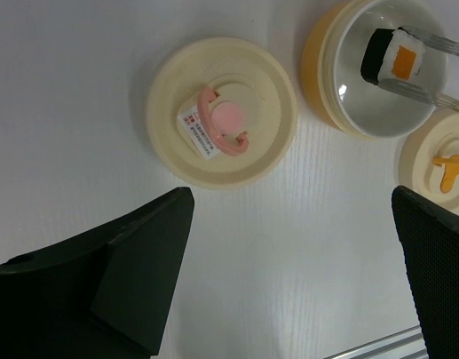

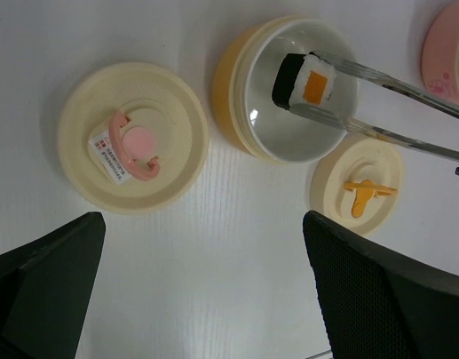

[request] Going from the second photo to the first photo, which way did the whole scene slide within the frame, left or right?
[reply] right
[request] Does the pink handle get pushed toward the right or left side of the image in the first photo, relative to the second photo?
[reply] right
